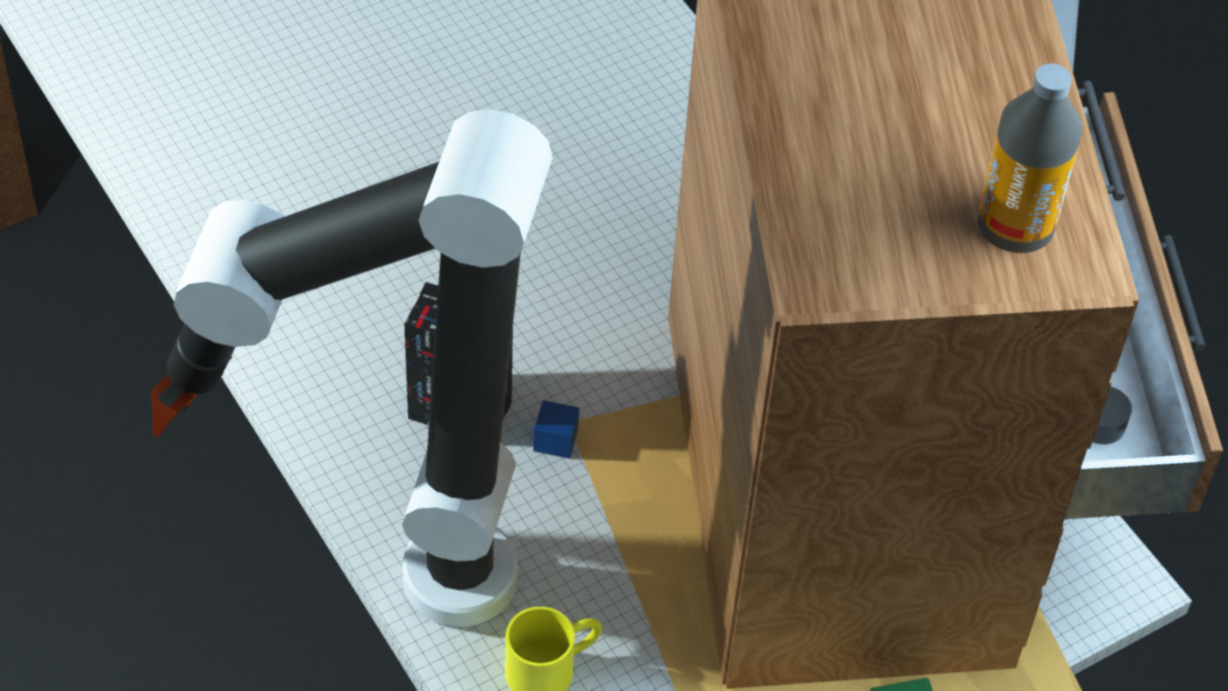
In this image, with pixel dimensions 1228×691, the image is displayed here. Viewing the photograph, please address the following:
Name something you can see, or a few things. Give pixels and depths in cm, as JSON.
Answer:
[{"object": "bottle", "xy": [1031, 164], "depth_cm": 215.2}]

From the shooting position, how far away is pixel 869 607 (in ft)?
8.43

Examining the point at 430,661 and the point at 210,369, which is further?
the point at 430,661

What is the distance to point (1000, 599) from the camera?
101.77 inches

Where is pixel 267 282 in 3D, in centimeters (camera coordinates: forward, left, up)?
(233.1, 31.7, 5.7)

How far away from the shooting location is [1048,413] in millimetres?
2329

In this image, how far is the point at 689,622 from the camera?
2.72 m

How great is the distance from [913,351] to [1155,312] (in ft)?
1.44

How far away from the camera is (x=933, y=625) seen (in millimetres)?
2613

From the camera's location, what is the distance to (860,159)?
230.4cm

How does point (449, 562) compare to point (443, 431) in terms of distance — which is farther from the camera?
point (449, 562)

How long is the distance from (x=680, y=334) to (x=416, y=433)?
317 millimetres

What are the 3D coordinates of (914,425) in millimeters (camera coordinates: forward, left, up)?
(2322, -274, -73)

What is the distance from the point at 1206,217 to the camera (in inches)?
169.57

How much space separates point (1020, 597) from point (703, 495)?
1.205ft

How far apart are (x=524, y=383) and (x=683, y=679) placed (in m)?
0.42

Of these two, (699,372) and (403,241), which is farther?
(699,372)

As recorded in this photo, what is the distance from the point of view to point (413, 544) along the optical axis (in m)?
2.73
